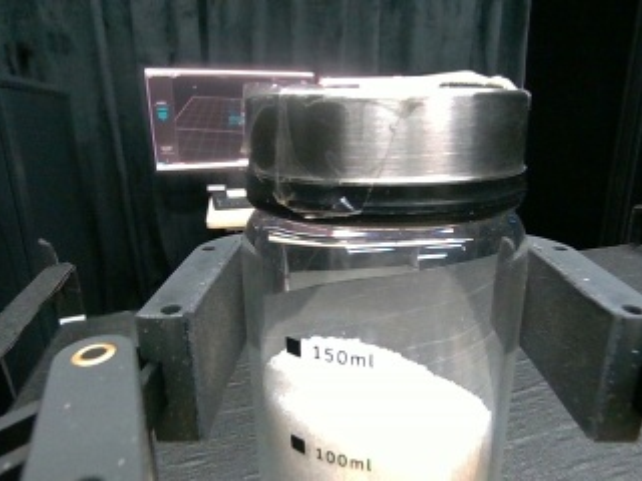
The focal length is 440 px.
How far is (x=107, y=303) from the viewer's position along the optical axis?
2.125m

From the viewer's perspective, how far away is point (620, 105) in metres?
1.119

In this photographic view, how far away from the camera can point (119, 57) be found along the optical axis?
1902mm

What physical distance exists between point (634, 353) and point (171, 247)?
2196mm

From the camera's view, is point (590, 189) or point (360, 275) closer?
point (360, 275)

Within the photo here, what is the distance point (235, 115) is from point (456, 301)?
5.974 ft

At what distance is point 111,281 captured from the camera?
6.904 feet

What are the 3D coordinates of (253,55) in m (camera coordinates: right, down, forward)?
(-0.308, -0.856, 2.015)

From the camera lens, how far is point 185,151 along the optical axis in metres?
1.753

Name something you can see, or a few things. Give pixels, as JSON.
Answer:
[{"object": "clear jar", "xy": [386, 131]}]

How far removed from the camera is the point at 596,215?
122.4 cm

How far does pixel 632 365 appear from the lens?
0.068m

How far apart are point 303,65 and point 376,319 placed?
85.64 inches

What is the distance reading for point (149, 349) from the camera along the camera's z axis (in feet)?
0.240

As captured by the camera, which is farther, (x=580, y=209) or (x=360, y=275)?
(x=580, y=209)

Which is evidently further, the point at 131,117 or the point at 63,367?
the point at 131,117

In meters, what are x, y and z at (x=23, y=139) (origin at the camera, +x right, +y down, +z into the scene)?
(-0.934, -0.318, 1.388)
